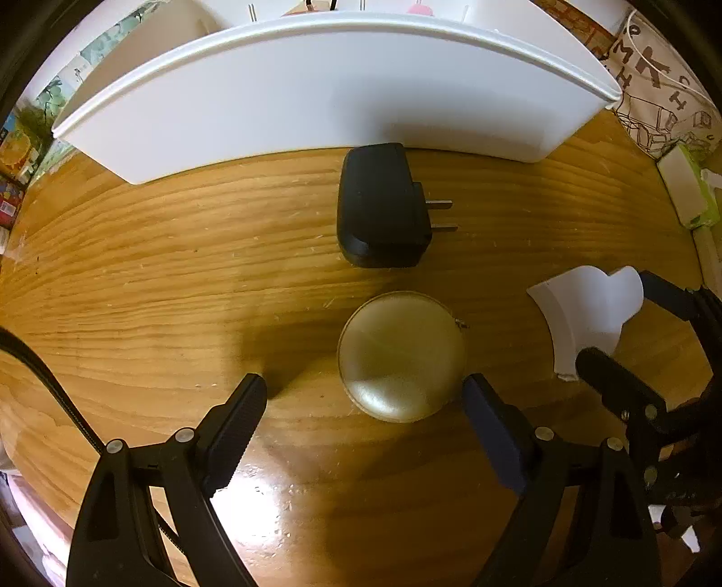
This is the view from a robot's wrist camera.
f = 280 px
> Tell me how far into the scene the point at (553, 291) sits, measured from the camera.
11.4 centimetres
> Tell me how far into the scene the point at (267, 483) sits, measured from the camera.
11.0 centimetres
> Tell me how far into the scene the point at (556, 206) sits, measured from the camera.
13.9 centimetres
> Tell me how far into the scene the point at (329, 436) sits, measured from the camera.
11.5 centimetres
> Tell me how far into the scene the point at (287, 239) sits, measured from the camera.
13.1 centimetres
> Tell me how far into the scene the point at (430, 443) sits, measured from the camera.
11.5 centimetres
